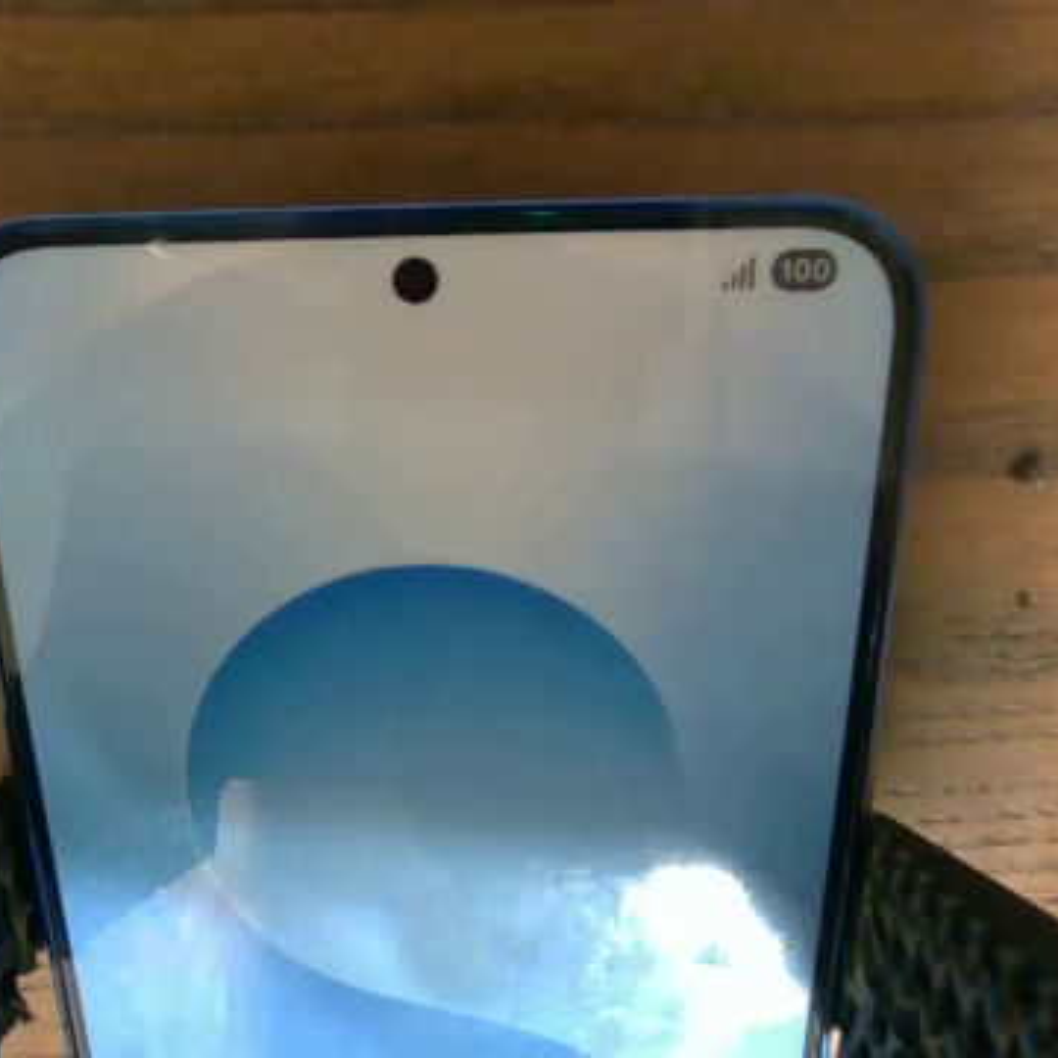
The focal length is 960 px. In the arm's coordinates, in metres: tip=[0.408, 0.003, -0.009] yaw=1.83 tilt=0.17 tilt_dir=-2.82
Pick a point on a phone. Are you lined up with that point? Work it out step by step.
Phone: at (436, 468)
Where the gripper would land: (424, 867)
Offset right in the image ≈ 0.001 m
Offset up in the image ≈ 0.042 m
Image right, in the arm's axes = (cos(yaw), sin(yaw)) = (cos(1.83), sin(1.83)) = (-0.256, 0.967)
Image up, in the arm's axes = (-sin(yaw), cos(yaw)) = (-0.967, -0.256)
Move = offset right × image right + offset up × image up = 0.001 × (-0.256, 0.967) + 0.042 × (-0.967, -0.256) = (-0.041, -0.010) m
New position = tip + move = (0.408, 0.003) + (-0.041, -0.010) = (0.367, -0.007) m
Length of the move = √((-0.041)² + (-0.010)²) = 0.042 m
Lined up (within 0.02 m)? 0.042 ≥ 0.02, so no
